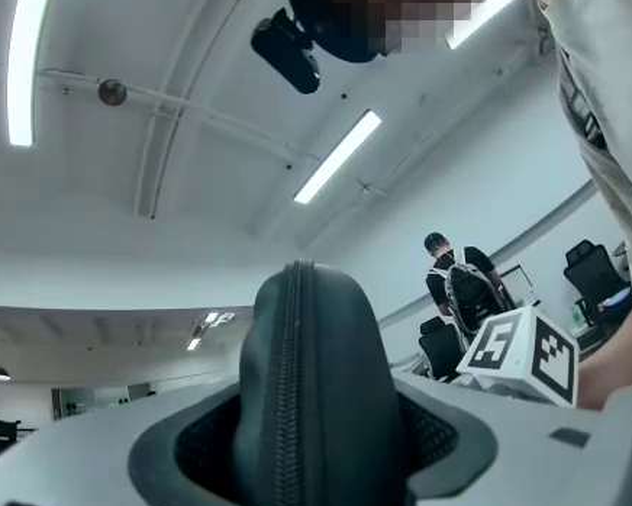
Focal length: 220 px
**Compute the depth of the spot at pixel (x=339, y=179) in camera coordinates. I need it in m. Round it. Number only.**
3.2

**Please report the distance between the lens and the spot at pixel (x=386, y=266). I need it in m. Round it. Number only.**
3.2

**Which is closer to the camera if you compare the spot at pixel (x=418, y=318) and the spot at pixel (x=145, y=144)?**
spot at pixel (x=145, y=144)

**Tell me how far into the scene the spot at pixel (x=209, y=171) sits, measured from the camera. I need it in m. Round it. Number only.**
2.5

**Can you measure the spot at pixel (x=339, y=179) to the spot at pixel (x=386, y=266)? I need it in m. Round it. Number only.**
1.5

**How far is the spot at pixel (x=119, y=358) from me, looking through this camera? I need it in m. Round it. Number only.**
3.3

